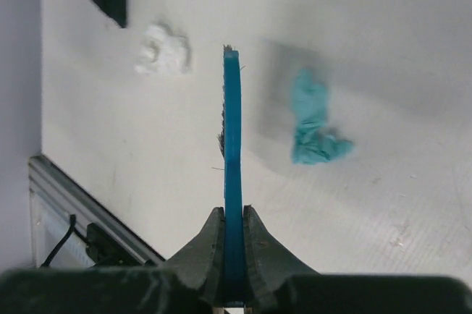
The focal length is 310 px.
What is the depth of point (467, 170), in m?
0.205
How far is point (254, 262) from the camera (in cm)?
8.1
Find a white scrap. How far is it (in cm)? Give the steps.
Location: (163, 51)
Edges: (161, 73), (164, 27)
Apparent size = sqrt((164 - 161)**2 + (73 - 27)**2) = 46 px
Actual size ~ 4.7 cm
Distance from the camera = focal length * actual size / apparent size = 310 * 4.7 / 46 = 31.7 cm
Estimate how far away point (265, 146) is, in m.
0.291
